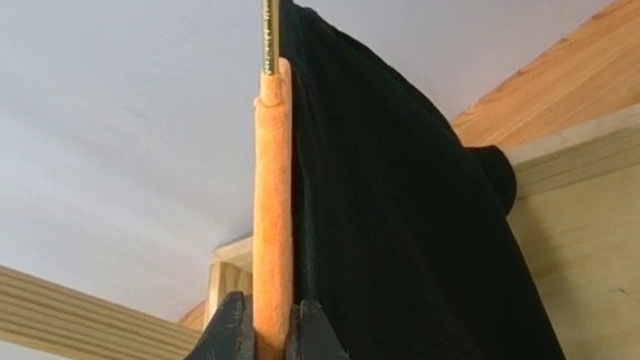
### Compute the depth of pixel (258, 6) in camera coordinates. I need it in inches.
19.5in.

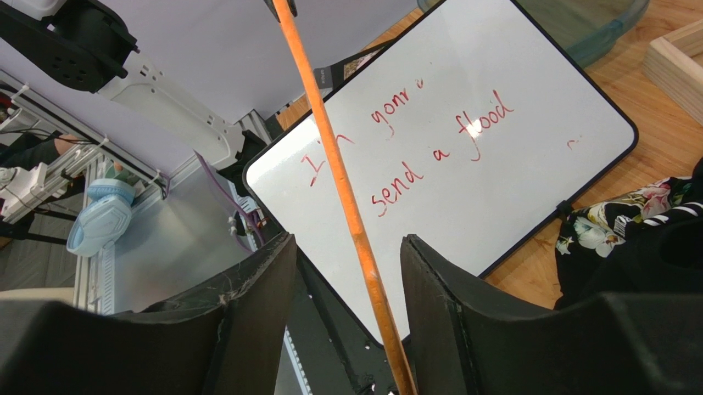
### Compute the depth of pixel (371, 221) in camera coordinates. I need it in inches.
17.6in.

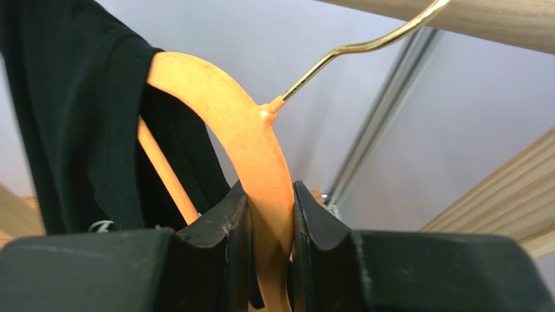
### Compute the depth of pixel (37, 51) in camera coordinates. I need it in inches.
5.7in.

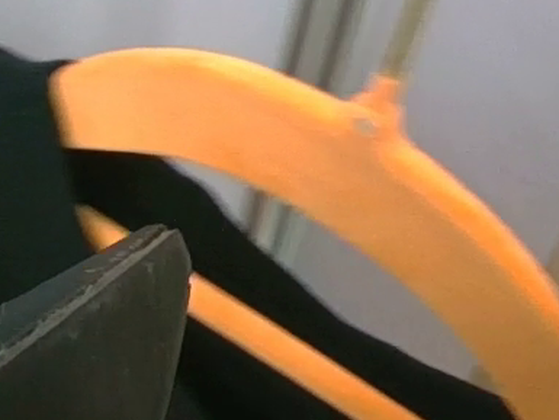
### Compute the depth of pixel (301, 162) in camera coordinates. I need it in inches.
5.8in.

